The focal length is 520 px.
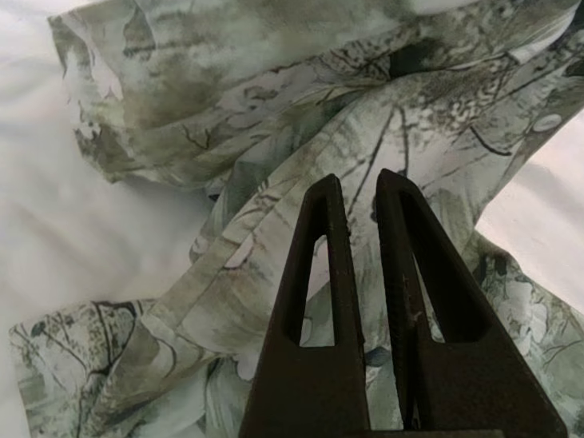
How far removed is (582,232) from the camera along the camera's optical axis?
0.472 m

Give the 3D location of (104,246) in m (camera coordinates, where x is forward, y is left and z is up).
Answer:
(0.331, 0.118, -0.017)

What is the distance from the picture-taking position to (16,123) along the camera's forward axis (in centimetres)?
33.7

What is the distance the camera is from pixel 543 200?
0.468 m

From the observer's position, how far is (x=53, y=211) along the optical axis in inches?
13.03

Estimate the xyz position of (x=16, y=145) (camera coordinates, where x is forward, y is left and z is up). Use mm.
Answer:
(334, 175, 47)

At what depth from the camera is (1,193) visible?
325 millimetres

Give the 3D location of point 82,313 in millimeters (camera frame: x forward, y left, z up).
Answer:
(303, 121, -54)

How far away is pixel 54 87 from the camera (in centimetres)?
34.8

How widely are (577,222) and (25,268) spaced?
1.493 feet

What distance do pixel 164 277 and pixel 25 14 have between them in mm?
206

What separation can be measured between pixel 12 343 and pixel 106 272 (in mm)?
63

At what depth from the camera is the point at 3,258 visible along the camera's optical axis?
1.027 feet

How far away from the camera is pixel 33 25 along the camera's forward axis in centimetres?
35.7

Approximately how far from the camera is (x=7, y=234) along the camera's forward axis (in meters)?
0.319
